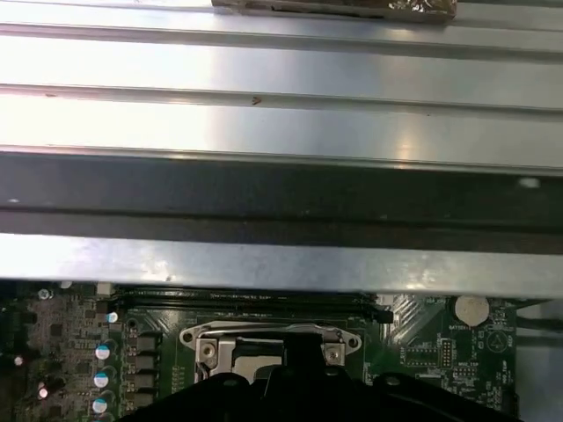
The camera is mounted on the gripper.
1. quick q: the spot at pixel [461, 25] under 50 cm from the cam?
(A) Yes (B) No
A
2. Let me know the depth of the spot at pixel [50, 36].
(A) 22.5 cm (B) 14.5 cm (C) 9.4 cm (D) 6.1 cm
A
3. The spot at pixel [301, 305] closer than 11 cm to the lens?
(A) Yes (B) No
B
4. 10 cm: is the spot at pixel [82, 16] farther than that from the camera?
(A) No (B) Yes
B
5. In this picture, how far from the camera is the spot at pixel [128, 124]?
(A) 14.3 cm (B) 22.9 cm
B
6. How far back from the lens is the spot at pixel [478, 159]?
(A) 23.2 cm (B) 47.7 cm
A
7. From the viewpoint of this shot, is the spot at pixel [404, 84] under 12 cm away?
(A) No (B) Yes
A
